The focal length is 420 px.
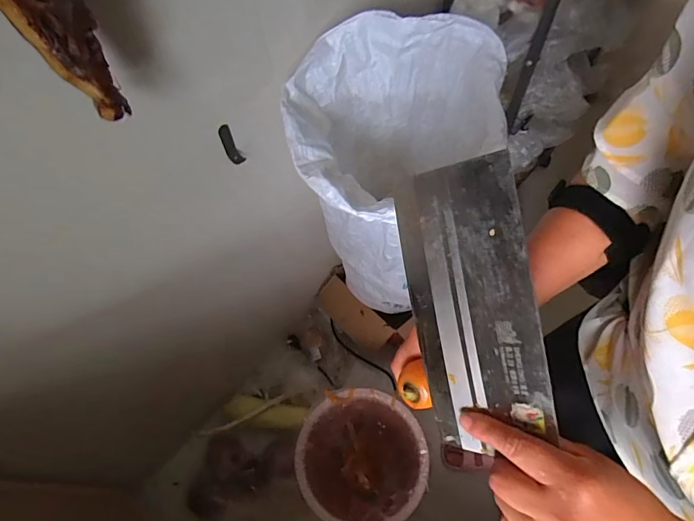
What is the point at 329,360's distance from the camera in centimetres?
122.1

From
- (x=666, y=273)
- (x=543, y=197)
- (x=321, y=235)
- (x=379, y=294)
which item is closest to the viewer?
(x=666, y=273)

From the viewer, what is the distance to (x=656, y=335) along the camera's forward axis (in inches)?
9.72

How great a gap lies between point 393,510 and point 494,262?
0.738m

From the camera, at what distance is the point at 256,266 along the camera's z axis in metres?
1.078

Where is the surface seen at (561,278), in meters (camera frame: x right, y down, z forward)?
(0.171, 0.015, 0.339)

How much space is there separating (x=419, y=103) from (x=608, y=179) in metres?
0.550

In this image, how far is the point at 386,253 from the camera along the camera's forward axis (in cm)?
90.3

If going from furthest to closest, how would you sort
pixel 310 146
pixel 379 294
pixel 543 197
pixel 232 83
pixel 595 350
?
pixel 543 197, pixel 379 294, pixel 232 83, pixel 310 146, pixel 595 350

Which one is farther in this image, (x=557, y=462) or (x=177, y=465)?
(x=177, y=465)

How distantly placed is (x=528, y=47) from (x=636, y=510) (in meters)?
0.791

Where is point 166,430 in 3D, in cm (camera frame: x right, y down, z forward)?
(-46.5, 43.8, 109.1)

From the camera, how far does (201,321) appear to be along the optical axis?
1.062 metres

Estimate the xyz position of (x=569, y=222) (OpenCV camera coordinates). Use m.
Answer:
(0.172, -0.029, 0.327)

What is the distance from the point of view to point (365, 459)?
1.044 m

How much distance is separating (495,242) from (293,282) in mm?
971

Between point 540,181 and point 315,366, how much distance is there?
104.2 centimetres

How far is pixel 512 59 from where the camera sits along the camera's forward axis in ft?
2.649

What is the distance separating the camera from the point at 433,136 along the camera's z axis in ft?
3.018

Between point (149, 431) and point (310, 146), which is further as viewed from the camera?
point (149, 431)

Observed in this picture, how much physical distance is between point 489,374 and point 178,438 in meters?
1.054

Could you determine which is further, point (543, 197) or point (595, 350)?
point (543, 197)

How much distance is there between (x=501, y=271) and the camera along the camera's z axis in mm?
270
